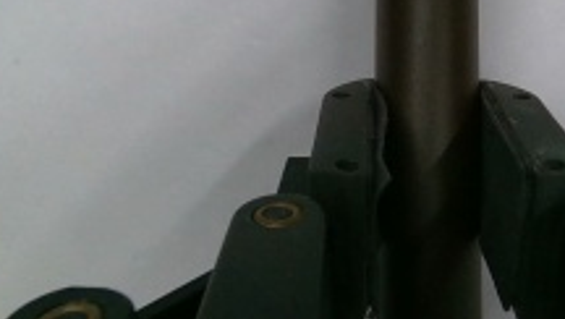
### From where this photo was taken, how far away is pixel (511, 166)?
Approx. 7.4 cm

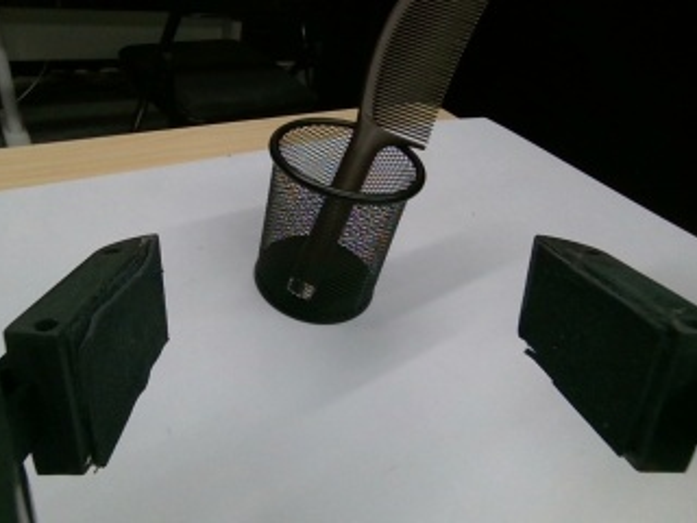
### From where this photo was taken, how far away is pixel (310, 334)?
Approx. 28.7 cm

